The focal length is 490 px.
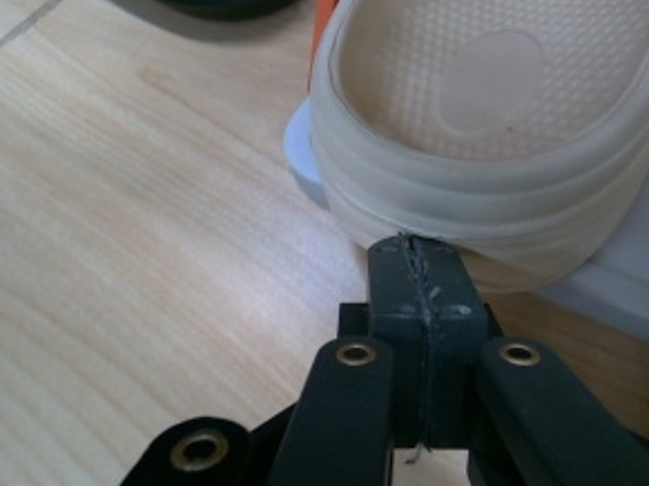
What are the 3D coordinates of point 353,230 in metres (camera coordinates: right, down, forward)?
(0.008, -0.003, 0.123)

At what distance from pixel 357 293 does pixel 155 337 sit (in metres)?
0.066

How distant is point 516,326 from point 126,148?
0.537ft

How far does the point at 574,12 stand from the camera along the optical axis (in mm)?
105

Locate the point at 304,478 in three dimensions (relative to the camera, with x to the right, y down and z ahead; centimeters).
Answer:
(-0.2, 2.4, 5.0)

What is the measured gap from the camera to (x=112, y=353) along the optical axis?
0.160 m

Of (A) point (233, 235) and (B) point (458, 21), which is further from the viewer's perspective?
(A) point (233, 235)

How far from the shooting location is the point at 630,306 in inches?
4.61

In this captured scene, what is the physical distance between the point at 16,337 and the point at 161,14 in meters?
0.161

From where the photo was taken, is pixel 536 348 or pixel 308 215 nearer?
pixel 536 348

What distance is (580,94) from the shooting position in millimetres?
92

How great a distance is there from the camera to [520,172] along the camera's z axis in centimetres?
8.2

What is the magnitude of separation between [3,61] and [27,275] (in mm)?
133

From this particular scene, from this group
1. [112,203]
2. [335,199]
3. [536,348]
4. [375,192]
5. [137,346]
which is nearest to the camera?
[536,348]

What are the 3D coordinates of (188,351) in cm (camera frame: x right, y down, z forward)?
(-4.2, 3.4, 15.3)

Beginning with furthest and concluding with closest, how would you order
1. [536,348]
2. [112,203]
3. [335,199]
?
[112,203]
[335,199]
[536,348]

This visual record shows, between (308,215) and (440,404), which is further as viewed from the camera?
(308,215)

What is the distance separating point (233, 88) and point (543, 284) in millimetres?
146

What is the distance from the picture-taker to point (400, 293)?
0.275 feet

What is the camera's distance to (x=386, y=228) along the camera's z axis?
108 millimetres

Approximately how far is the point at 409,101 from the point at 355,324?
55 millimetres

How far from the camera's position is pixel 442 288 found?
83 mm

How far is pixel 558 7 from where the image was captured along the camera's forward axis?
10.9 centimetres
